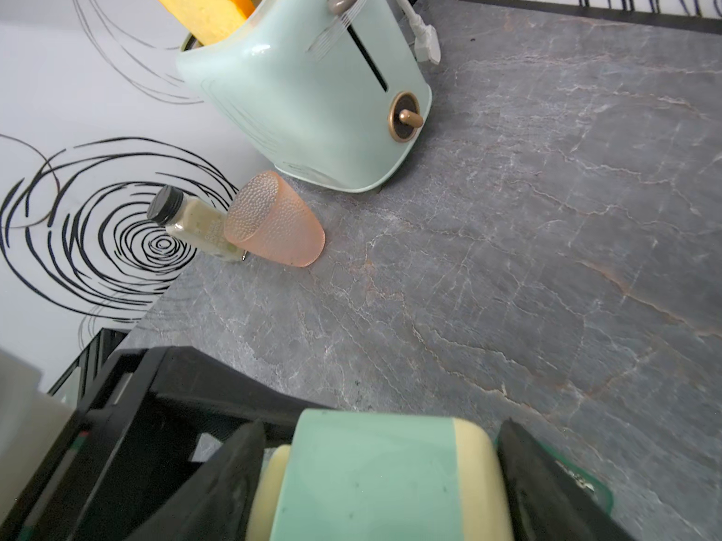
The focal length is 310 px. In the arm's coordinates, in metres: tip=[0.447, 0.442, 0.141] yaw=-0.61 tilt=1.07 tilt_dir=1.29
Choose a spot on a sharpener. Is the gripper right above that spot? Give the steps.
Sharpener: at (367, 485)
Where the gripper would land: (382, 438)
Gap right in the picture: about 0.001 m
Gap up in the picture: about -0.010 m
Picture right, in the arm's axes = (cos(yaw), sin(yaw)) = (cos(-0.61), sin(-0.61)) = (0.820, -0.573)
Picture up, in the arm's axes = (-sin(yaw), cos(yaw)) = (0.573, 0.820)
Move = gap right * picture right + gap up * picture up = 0.001 * (0.820, -0.573) + (-0.010) * (0.573, 0.820) = (-0.005, -0.009) m
Goal = tip + move = (0.447, 0.442) + (-0.005, -0.009) = (0.442, 0.433) m
Length of the move = sqrt((-0.005)^2 + (-0.009)^2) = 0.010 m
Lined up (within 0.02 m)? 0.010 < 0.02, so yes
